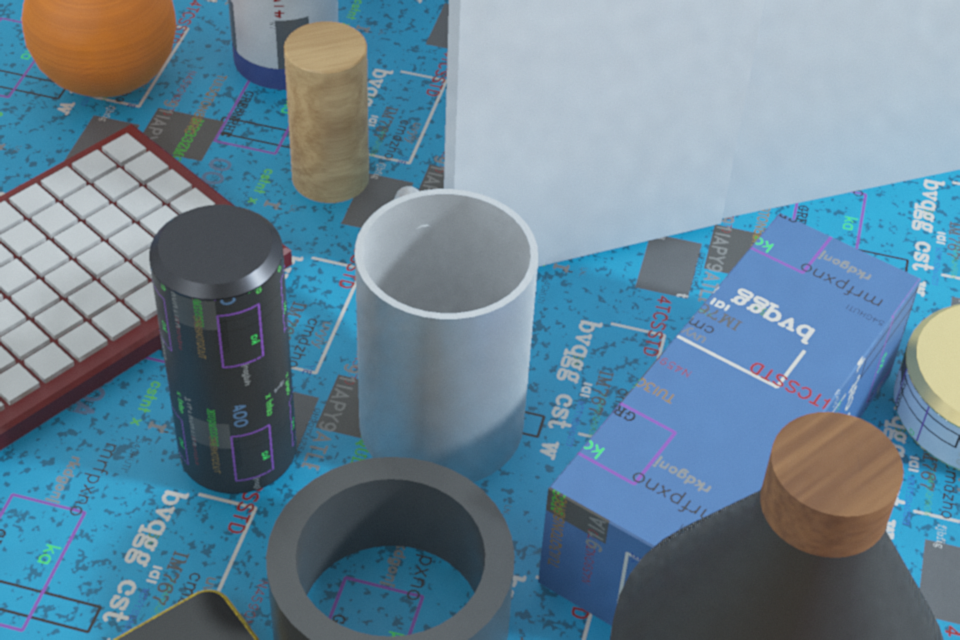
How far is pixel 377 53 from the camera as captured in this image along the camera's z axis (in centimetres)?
97.3

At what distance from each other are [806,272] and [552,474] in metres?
0.147

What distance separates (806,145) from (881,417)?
0.501ft

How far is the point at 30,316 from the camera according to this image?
0.807 m

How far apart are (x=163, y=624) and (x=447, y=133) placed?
255 mm

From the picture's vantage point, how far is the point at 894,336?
0.779 meters

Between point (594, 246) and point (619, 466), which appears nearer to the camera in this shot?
point (619, 466)

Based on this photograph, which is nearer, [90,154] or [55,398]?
[55,398]

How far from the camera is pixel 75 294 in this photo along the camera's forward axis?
0.814 m

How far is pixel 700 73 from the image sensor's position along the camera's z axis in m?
0.799

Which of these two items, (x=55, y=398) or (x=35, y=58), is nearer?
(x=55, y=398)

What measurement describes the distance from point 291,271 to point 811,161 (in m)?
0.273

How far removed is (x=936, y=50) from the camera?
849 mm

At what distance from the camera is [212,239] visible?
0.678m

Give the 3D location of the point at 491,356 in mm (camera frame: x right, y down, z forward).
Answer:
(5, 15, 709)

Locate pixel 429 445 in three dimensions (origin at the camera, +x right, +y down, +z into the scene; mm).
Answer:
(-22, 55, 744)

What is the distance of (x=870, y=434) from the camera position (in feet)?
1.289
